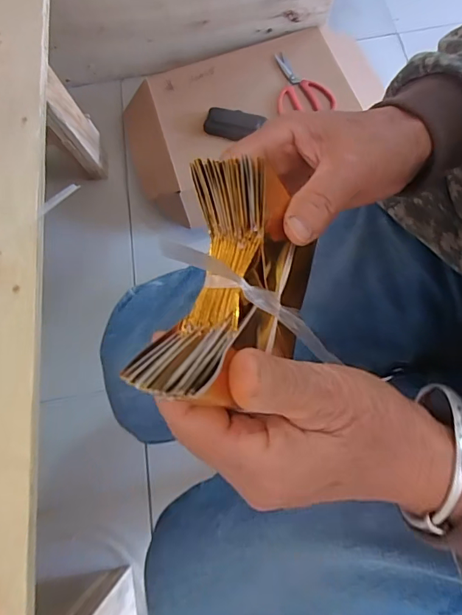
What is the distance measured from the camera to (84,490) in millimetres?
746

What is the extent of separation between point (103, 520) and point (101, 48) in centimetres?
76.7

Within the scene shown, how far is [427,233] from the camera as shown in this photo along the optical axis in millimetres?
350

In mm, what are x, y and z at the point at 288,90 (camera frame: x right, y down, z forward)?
(104, -397, 718)

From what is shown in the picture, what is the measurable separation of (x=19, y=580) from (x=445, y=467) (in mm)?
285

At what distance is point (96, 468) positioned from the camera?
0.753 meters

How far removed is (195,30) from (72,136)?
12.28 inches

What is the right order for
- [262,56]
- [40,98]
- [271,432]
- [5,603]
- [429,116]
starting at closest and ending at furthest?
[271,432] < [429,116] < [5,603] < [40,98] < [262,56]

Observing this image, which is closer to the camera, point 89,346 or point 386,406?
point 386,406

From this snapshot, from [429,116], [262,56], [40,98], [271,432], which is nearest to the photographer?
[271,432]

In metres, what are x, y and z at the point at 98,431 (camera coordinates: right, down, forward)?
(-0.200, 0.163, 0.755)

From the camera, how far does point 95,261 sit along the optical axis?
0.780m

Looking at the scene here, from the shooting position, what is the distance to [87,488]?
2.451 feet

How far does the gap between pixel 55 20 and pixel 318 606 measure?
80.1 cm

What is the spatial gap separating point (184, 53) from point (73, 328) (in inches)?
21.72

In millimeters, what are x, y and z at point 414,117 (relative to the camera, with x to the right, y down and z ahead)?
(104, -109, 228)

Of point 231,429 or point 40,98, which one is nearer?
point 231,429

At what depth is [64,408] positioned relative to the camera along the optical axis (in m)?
0.746

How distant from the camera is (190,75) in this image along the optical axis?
2.425 ft

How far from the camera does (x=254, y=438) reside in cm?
20.0

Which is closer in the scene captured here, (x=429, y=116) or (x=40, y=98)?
(x=429, y=116)

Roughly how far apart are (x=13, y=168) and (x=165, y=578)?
33.6 centimetres

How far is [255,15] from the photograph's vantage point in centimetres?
69.5
